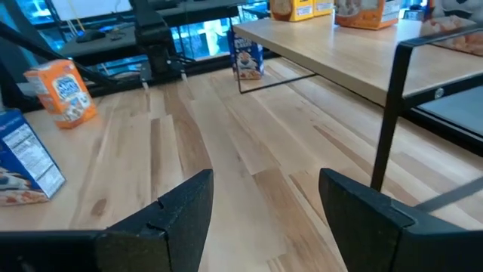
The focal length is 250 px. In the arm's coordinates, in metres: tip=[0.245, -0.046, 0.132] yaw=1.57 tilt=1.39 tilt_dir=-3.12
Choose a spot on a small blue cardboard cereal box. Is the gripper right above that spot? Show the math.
Small blue cardboard cereal box: pixel (32, 180)
Spot straight below the gripper: below the image
Gap right in the image ≈ -0.298 m
Gap up in the image ≈ 0.155 m
Image right, in the arm's axes = (cos(yaw), sin(yaw)) = (cos(1.57), sin(1.57)) = (0.001, 1.000)
Image up, in the arm's axes = (-sin(yaw), cos(yaw)) = (-1.000, 0.001)
Move = gap right × image right + gap up × image up = -0.298 × (0.001, 1.000) + 0.155 × (-1.000, 0.001) = (-0.155, -0.298) m
Goal = tip + move = (0.245, -0.046) + (-0.155, -0.298) = (0.090, -0.344) m
Distance to move = √((-0.155)² + (-0.298)²) = 0.336 m
Lined up (within 0.02 m)? 0.336 ≥ 0.02, so no
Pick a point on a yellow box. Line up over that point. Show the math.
Yellow box: pixel (292, 10)
Spot straight below the gripper: below the image
Gap right in the image ≈ 0.074 m
Gap up in the image ≈ 0.385 m
Image right, in the arm's axes = (cos(yaw), sin(yaw)) = (cos(1.57), sin(1.57)) = (0.001, 1.000)
Image up, in the arm's axes = (-sin(yaw), cos(yaw)) = (-1.000, 0.001)
Move = gap right × image right + gap up × image up = 0.074 × (0.001, 1.000) + 0.385 × (-1.000, 0.001) = (-0.385, 0.074) m
Goal = tip + move = (0.245, -0.046) + (-0.385, 0.074) = (-0.140, 0.028) m
Distance to move = √((-0.385)² + 0.074²) = 0.392 m
Lined up to begin with (within 0.02 m)? 0.392 ≥ 0.02, so no
